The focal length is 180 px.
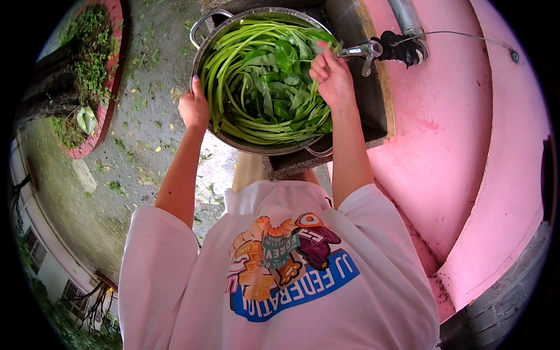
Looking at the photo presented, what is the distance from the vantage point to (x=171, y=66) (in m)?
0.920

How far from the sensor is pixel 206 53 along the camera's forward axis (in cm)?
31.7

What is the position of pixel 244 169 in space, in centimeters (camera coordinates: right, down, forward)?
(-14.4, -4.1, 67.7)

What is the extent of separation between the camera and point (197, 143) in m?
0.312

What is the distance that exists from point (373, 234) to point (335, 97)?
0.830 ft

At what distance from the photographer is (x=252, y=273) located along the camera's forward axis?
0.182m

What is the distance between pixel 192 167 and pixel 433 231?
2.179 ft

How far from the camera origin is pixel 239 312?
0.136 meters

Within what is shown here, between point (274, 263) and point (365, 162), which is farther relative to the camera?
point (365, 162)

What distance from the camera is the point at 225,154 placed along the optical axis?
133.0cm

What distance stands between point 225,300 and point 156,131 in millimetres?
1551

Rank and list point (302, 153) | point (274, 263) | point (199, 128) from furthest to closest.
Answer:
point (302, 153), point (199, 128), point (274, 263)

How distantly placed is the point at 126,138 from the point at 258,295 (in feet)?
6.101

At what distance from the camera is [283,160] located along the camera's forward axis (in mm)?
576

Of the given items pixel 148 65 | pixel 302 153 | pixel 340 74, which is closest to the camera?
pixel 340 74

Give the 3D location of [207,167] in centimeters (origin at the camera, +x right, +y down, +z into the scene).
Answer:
(-60.6, -10.5, 137.3)

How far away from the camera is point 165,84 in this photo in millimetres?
1010

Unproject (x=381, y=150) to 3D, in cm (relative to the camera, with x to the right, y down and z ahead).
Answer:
(41.4, -12.5, 65.7)

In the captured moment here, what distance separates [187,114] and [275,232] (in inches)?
11.34

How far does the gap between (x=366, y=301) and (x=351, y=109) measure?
30.8 cm

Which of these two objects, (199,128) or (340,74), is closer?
(340,74)

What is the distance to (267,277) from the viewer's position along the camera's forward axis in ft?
0.678
